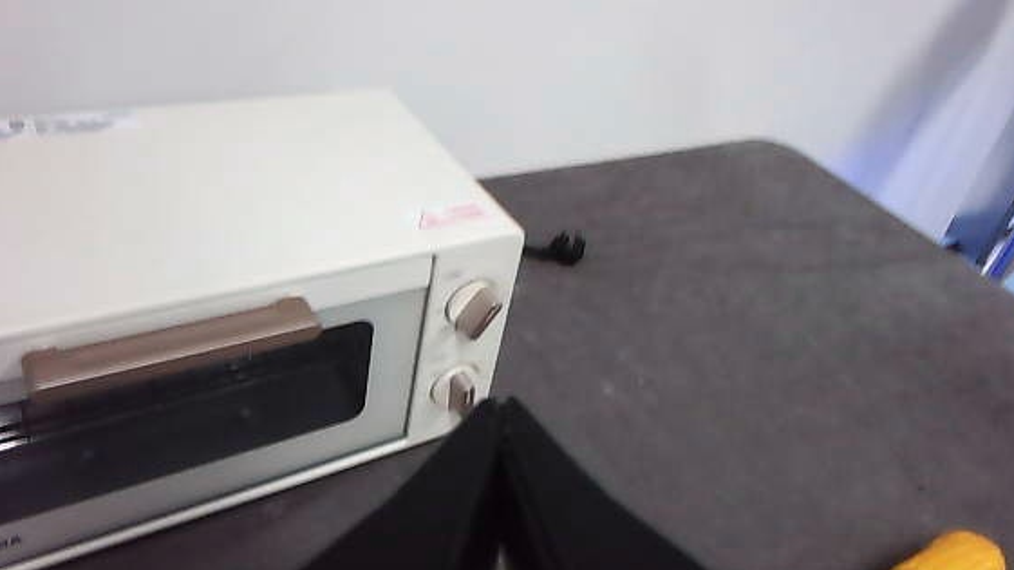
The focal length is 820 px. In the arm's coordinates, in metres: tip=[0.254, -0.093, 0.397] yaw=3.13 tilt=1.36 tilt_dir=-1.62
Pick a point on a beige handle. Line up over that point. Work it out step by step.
Beige handle: at (56, 375)
Spot straight below the gripper: below the picture
Offset right in the picture ≈ -0.171 m
Offset up in the picture ≈ 0.196 m
Picture right, in the arm's axes = (cos(yaw), sin(yaw)) = (cos(3.13), sin(3.13)) = (-1.000, 0.012)
Picture up, in the arm's axes = (-sin(yaw), cos(yaw)) = (-0.012, -1.000)
Move = offset right × picture right + offset up × picture up = -0.171 × (-1.000, 0.012) + 0.196 × (-0.012, -1.000) = (0.169, -0.198) m
New position = tip + move = (0.254, -0.093) + (0.169, -0.198) = (0.423, -0.291) m
Length of the move = √(0.169² + (-0.198)²) = 0.260 m
Lined up to begin with (within 0.02 m)? 0.260 ≥ 0.02, so no
